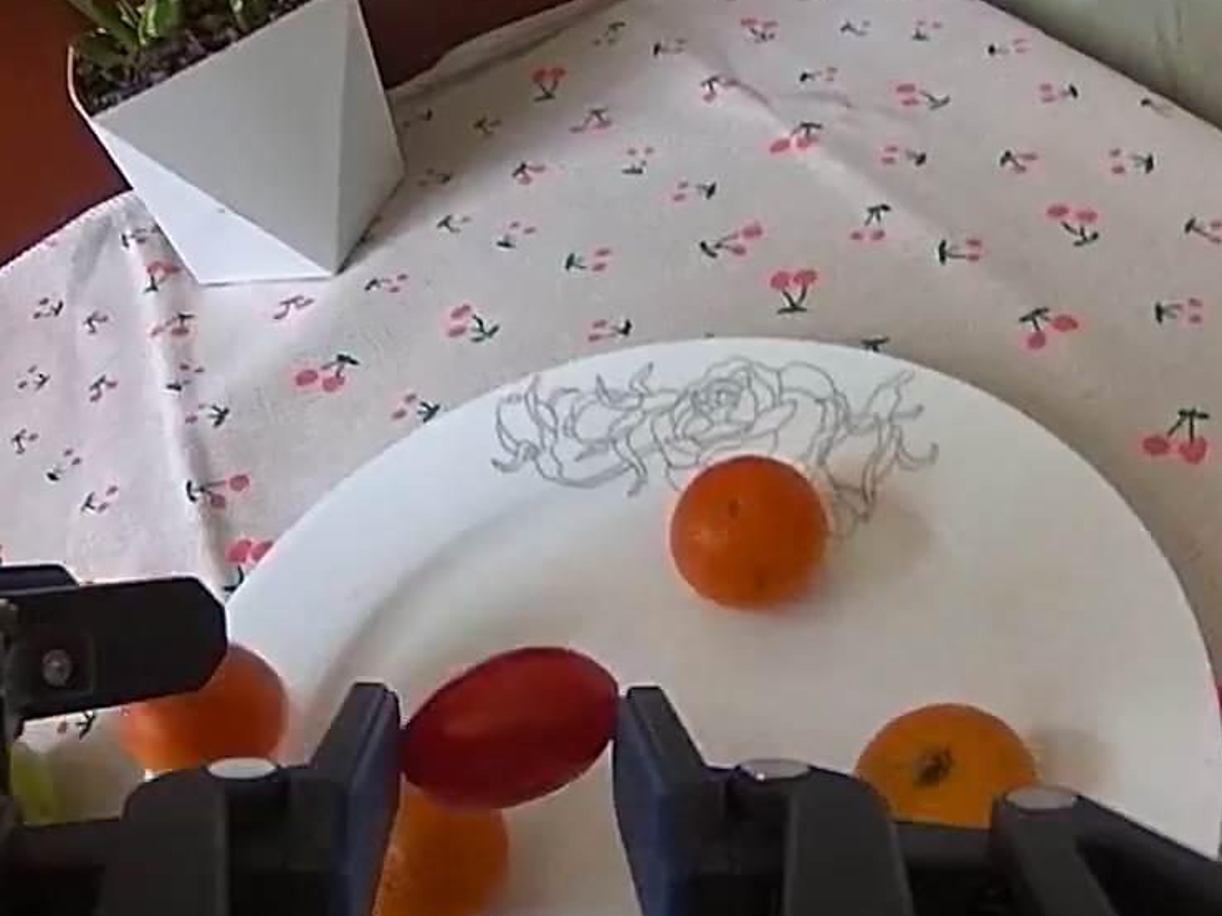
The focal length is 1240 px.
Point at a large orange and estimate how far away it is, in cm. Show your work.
Position in the image: (749, 526)
Opposite edges: (670, 531), (827, 531)
Span in the image = 827 − 670 = 157 px
Actual span ≈ 3.0 cm
Depth = focal length × actual span ÷ span in the image = 1240 × 3.0 ÷ 157 = 23.7 cm
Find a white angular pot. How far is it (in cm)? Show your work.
Position in the image: (263, 161)
Opposite edges: (162, 228), (379, 80)
Span in the image = √((379 − 162)² + (228 − 80)²) = 263 px
Actual span ≈ 8.1 cm
Depth = focal length × actual span ÷ span in the image = 1240 × 8.1 ÷ 263 = 38.2 cm
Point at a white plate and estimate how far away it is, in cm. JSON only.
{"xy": [989, 571], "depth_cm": 22.1}
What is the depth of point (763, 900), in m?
0.094
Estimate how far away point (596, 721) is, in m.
0.136
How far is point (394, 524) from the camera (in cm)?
27.5
